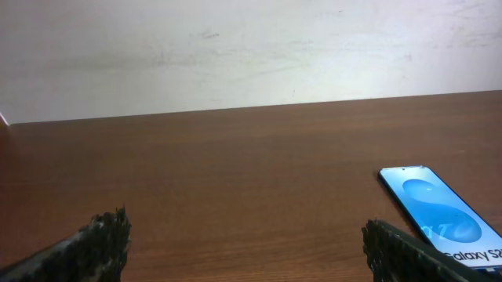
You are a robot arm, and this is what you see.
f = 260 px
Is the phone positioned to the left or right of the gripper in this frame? Right
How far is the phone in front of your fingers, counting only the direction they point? 13.9 cm
